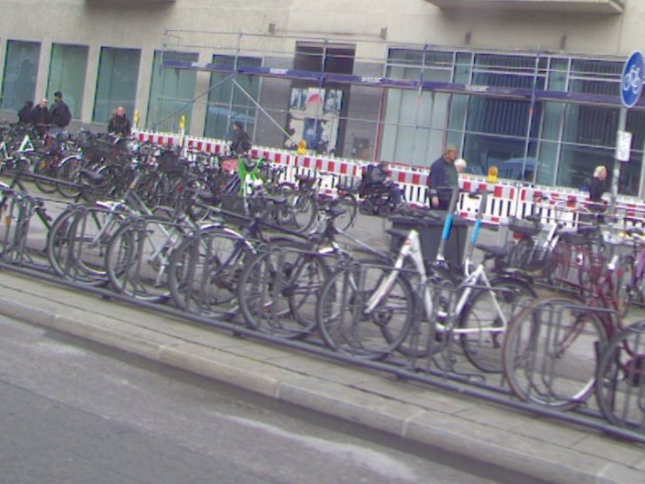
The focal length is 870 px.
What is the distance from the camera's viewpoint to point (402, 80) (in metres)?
21.9

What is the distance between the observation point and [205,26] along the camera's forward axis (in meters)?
27.4

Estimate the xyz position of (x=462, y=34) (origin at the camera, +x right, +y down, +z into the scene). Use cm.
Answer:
(361, -515, 2202)

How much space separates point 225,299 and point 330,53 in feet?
64.3

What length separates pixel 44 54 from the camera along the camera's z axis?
32.1m

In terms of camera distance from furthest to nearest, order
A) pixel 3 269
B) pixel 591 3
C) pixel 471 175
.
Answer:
pixel 471 175 > pixel 591 3 > pixel 3 269

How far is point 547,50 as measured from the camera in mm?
20586

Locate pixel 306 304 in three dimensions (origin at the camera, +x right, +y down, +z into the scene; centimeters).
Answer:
(-11, 52, 776)

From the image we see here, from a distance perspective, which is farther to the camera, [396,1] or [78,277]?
[396,1]

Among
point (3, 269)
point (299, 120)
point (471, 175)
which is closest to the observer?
point (3, 269)

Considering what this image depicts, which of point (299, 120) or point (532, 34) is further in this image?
point (299, 120)

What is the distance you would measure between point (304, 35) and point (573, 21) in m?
8.16

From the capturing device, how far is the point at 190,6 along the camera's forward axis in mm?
27814

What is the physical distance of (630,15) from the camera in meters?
19.4

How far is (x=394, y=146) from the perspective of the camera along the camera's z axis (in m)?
24.0

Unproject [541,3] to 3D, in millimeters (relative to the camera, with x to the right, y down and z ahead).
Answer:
(5204, -5409, 19931)

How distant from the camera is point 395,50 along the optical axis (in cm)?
2332

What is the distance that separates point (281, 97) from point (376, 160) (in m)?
3.96

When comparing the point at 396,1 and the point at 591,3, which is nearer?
the point at 591,3

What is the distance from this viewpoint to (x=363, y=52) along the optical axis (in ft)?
78.3

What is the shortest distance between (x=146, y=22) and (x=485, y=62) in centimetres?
1237

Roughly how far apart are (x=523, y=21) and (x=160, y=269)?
15.7 m

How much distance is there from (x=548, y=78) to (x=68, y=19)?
18.3m
